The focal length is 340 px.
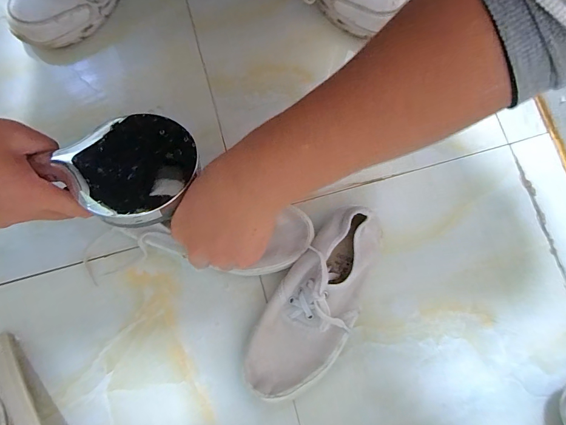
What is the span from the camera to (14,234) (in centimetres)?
34.4

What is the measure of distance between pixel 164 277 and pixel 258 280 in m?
0.095

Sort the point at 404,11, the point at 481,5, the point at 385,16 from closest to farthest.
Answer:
the point at 481,5 < the point at 404,11 < the point at 385,16

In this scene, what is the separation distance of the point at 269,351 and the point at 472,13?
0.284m

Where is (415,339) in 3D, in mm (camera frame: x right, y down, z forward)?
(131, 124, 332)

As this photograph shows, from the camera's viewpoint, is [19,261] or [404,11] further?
[19,261]

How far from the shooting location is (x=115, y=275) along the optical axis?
13.32 inches

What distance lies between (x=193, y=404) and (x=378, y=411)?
17.7 cm

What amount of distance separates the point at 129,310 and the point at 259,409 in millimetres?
158

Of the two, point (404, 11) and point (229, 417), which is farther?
point (229, 417)

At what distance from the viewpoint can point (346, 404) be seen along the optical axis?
323 mm

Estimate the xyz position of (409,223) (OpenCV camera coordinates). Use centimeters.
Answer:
(13.3, 1.1, 35.3)

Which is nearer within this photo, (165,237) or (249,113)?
(165,237)

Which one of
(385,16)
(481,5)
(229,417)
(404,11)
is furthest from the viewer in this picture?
(385,16)

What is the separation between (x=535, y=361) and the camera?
1.087ft

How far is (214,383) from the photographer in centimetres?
32.1

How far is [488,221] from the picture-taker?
0.355m

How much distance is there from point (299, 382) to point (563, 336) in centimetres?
26.9

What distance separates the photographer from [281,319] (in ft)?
1.047

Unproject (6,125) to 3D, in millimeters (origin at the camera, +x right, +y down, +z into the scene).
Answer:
(-199, -63, 244)

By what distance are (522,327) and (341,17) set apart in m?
0.376

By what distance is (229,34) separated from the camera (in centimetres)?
38.4

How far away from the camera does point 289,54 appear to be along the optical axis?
1.257 feet
